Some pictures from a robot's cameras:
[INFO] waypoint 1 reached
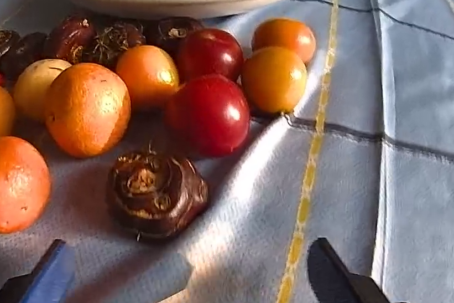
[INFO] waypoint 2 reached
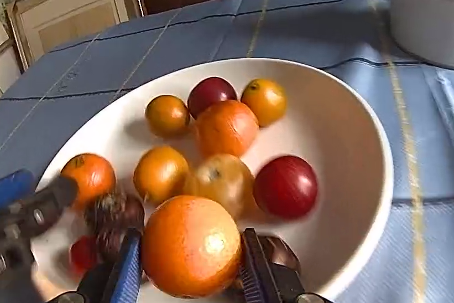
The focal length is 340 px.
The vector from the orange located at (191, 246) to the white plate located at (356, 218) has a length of eleven centimetres.
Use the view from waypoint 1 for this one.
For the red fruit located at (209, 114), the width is four centimetres.
